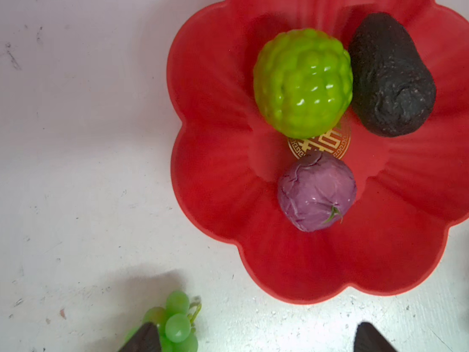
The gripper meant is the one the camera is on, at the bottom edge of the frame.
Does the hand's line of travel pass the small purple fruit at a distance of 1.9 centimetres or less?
Nope
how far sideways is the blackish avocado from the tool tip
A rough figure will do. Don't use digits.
Ten centimetres to the right
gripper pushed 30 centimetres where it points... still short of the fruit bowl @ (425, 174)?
Nope
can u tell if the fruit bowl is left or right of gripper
Right
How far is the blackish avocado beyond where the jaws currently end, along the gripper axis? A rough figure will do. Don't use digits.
Sixteen centimetres
